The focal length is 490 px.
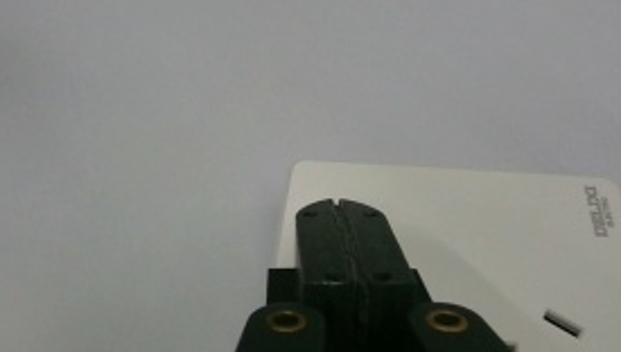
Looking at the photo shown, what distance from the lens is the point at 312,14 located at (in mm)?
217

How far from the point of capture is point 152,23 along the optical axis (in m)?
0.219

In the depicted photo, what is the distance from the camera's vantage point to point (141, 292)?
14.1 cm

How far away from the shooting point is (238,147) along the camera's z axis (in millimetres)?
173

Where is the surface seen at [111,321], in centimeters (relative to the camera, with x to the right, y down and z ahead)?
(-5.7, 4.2, 13.6)

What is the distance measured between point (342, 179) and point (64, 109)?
122 millimetres

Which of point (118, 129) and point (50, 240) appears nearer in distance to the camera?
point (50, 240)

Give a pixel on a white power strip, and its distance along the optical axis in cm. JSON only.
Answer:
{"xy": [495, 244], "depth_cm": 11.8}

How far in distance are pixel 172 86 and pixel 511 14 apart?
0.141m

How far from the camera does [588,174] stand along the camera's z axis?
15.9 centimetres

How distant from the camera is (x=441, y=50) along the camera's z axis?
19.8 cm

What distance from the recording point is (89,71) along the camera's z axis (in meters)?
0.202

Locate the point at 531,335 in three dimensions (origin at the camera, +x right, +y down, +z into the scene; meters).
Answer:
(0.048, 0.034, 0.105)

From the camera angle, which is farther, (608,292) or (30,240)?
(30,240)

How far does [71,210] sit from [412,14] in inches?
6.10

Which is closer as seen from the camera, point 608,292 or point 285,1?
point 608,292

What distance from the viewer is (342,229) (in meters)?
0.092

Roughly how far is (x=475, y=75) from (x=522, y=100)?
20 mm
